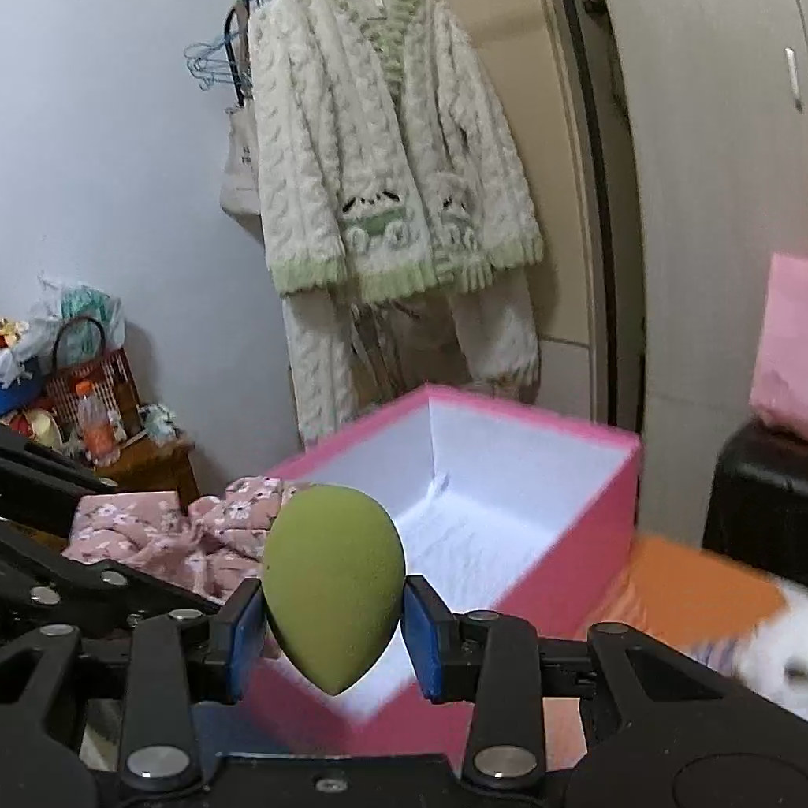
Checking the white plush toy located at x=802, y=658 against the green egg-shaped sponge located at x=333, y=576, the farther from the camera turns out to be the white plush toy.
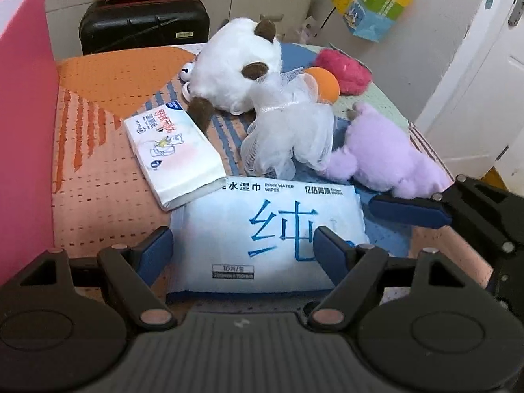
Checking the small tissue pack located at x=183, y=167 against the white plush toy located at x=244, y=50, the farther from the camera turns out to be the white plush toy.
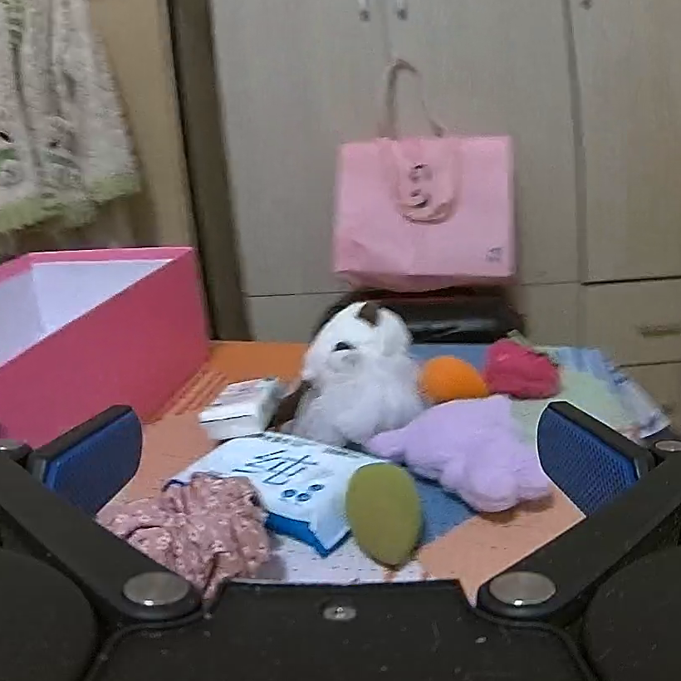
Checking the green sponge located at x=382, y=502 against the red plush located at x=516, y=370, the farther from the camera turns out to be the red plush.
